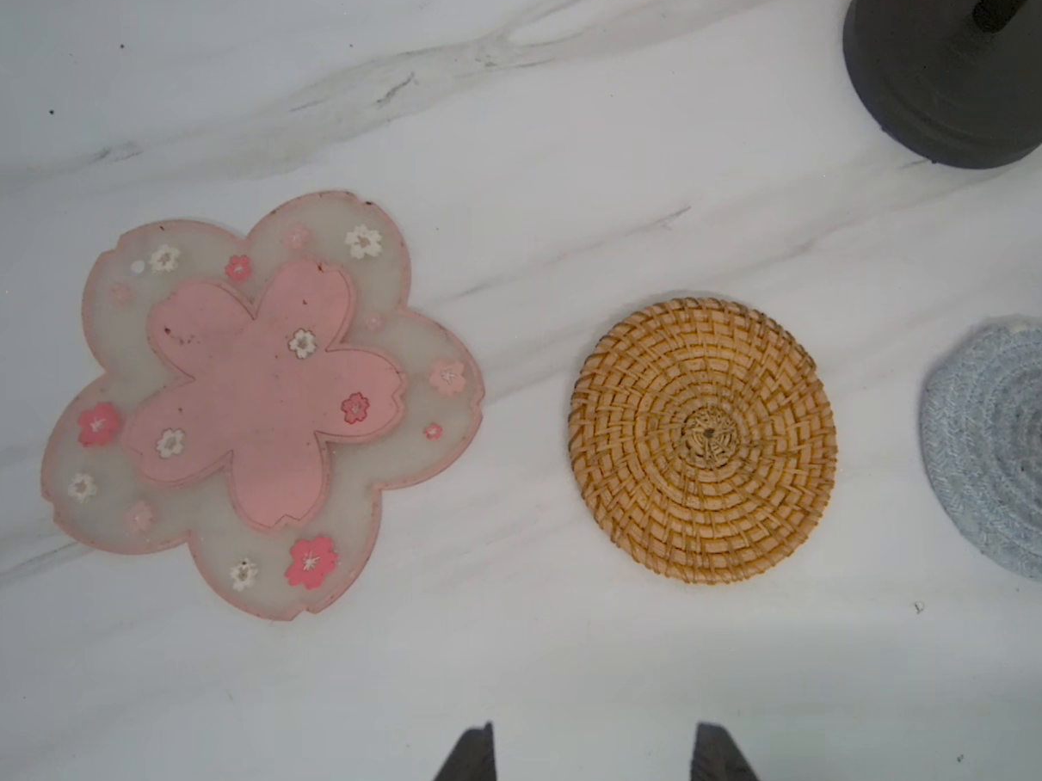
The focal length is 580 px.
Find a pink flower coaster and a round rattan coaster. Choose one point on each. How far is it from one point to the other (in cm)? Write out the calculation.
Pink flower coaster: pixel (280, 396), depth ≈ 22.0 cm
Round rattan coaster: pixel (699, 402), depth ≈ 23.1 cm
Offset in the image plane ≈ 16.1 cm
Depth offset = 23.1 − 22.0 = 1.1 cm
Straight-line distance = √(offset in the image plane² + depth offset²) = √(16.1² + 1.1²) = 16.1 cm
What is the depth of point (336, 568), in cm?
21.0
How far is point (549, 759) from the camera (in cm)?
20.5
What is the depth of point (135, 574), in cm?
20.4
